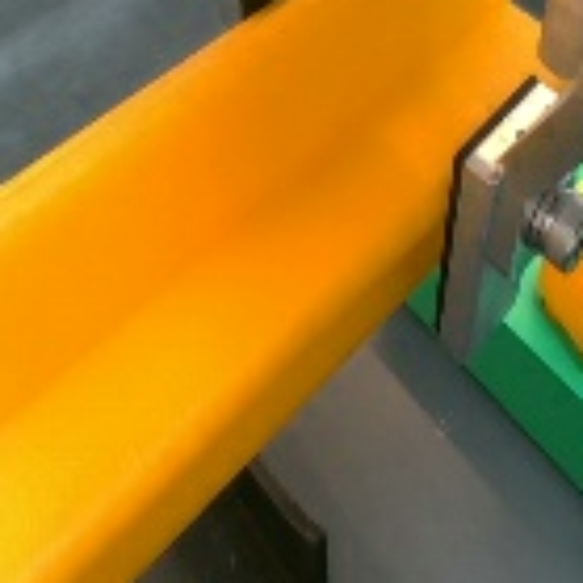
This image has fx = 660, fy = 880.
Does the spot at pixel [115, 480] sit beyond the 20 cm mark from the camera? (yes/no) no
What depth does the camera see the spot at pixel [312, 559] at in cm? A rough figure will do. about 26 cm
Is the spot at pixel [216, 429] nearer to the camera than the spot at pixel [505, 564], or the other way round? the spot at pixel [216, 429]
